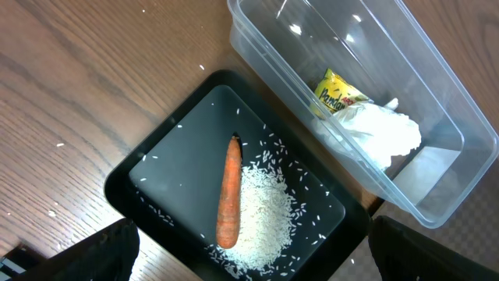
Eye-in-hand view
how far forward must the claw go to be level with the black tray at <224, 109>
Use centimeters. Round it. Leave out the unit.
22
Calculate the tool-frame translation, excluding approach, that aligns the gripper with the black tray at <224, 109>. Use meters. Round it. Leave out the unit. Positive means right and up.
[-0.03, -0.03]
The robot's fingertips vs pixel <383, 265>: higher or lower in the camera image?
higher
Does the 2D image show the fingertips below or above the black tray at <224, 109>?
below
